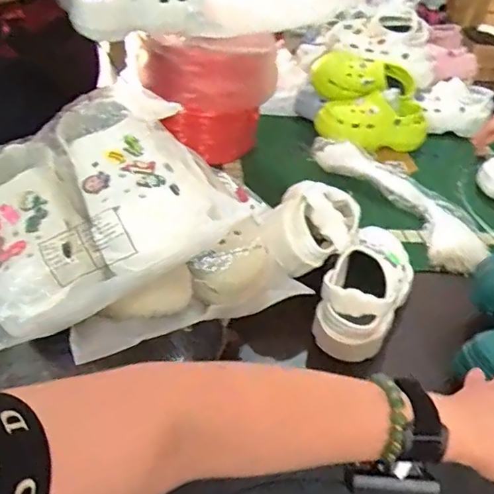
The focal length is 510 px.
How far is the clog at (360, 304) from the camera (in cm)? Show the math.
Edges: (393, 234), (329, 355)
Actual size: about 20.8 cm
Apparent size = sqrt((393 - 329)^2 + (355 - 234)^2) = 137 px
Distance = focal length * actual size / apparent size = 510 * 20.8 / 137 = 77.4 cm
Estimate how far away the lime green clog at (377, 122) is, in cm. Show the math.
Edges: (313, 124), (427, 122)
Actual size: about 27.8 cm
Apparent size = sqrt((427 - 313)^2 + (124 - 122)^2) = 114 px
Distance = focal length * actual size / apparent size = 510 * 27.8 / 114 = 124.4 cm
